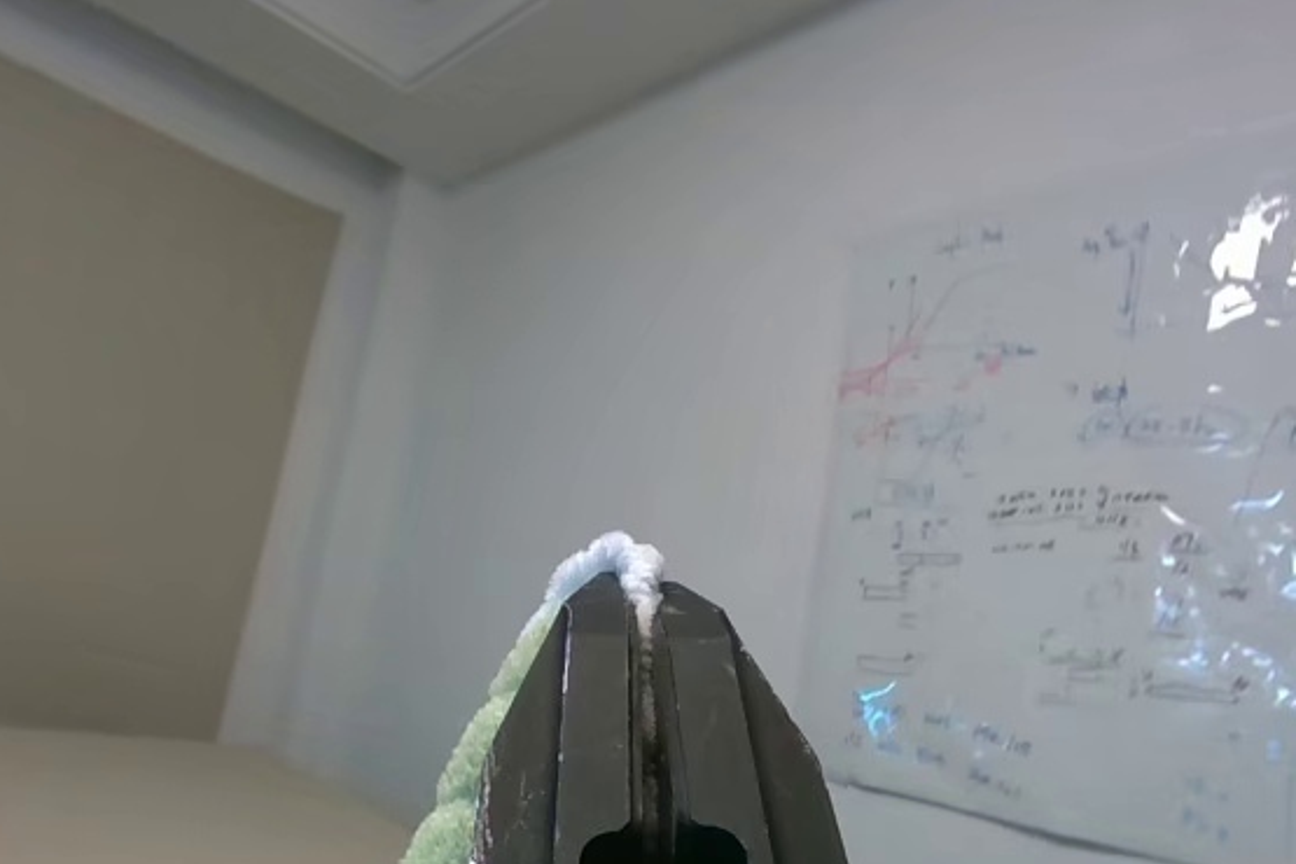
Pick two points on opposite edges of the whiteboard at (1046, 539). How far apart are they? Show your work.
Actual span ≈ 90.1 cm
Endpoints: (1046, 194), (1046, 827)
Span in pixels = 827 − 194 = 633 px
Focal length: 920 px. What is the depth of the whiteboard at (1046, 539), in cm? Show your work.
Distance = focal length × actual span ÷ span in pixels = 920 × 90.1 ÷ 633 = 131.0 cm
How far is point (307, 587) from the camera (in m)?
2.414
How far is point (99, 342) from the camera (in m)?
2.098
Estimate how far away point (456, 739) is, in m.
2.094
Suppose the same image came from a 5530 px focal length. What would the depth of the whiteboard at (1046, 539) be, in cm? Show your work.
Distance = focal length × actual span ÷ span in pixels = 5530 × 90.1 ÷ 633 = 787.1 cm
